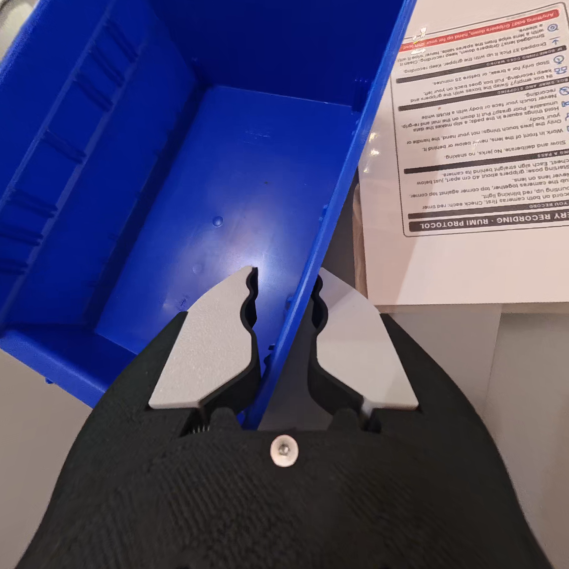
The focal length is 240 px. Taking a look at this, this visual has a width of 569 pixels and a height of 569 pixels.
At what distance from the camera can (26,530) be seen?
0.213m

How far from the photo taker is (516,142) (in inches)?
7.00

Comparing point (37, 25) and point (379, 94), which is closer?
point (379, 94)

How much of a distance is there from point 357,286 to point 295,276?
0.049m

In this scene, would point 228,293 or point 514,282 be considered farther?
point 514,282

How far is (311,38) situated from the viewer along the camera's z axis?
0.169 m

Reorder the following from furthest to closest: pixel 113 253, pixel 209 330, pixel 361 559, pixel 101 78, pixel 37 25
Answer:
pixel 113 253
pixel 101 78
pixel 37 25
pixel 209 330
pixel 361 559

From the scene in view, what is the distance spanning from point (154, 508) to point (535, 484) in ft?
1.033

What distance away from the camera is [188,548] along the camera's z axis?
1.50 inches

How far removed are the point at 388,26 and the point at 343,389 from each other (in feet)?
0.693

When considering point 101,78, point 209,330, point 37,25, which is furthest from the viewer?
point 101,78

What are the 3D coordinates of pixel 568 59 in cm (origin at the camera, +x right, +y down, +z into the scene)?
(21.2, -16.8, 17.8)

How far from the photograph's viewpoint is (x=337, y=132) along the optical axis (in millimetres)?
200

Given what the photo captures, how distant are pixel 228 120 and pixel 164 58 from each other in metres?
0.069

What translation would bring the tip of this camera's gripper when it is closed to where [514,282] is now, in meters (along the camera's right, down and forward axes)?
(0.159, 0.006, 0.020)

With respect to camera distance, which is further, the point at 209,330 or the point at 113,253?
the point at 113,253

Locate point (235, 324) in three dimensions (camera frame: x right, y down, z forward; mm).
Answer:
(-18, 15, 88)

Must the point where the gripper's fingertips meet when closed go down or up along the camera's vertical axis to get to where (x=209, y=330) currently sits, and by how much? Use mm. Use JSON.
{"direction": "down", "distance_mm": 24}

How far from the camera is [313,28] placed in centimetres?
16.4

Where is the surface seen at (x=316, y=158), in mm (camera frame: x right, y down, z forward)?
(27, -105, 199)

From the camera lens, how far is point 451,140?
188 millimetres

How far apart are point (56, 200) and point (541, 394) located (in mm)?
427

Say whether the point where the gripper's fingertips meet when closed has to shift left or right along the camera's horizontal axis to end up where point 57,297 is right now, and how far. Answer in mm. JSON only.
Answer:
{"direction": "left", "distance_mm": 186}

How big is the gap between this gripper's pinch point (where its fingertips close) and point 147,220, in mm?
157

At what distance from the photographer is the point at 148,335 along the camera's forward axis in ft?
0.660

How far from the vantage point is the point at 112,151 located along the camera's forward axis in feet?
0.643

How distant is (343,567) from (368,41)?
243 millimetres
